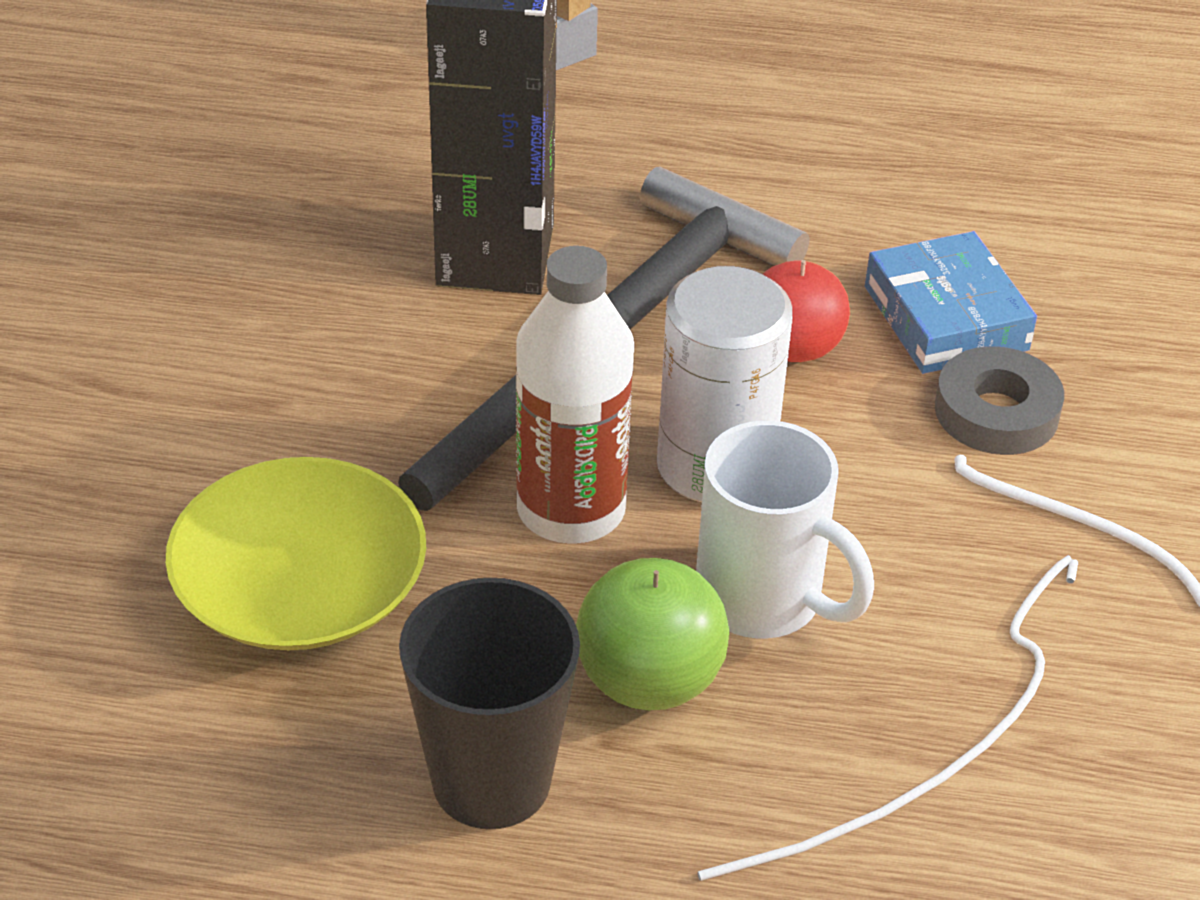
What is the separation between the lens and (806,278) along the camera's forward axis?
1.259m

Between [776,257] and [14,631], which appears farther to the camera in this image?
[776,257]

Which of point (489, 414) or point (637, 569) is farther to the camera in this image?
point (489, 414)

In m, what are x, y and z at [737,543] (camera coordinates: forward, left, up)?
(1.091, -0.069, -0.047)

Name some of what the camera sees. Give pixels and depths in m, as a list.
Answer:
- mug (774, 544): 1.085 m

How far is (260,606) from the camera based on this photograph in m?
1.136

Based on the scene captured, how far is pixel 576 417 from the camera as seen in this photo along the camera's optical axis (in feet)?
3.657

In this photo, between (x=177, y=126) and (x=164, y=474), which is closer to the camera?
(x=164, y=474)

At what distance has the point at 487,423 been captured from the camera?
3.970 ft

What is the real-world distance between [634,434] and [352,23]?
458 mm

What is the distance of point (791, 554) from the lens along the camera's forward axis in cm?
109.3

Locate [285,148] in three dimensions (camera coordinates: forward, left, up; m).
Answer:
(1.429, 0.206, 0.198)

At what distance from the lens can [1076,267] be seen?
53.60 inches

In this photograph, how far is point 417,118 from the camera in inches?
57.35

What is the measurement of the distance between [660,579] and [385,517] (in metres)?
0.177

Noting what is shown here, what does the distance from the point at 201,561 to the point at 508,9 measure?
342mm

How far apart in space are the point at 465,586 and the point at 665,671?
11.0 cm

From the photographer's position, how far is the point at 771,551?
1.088m
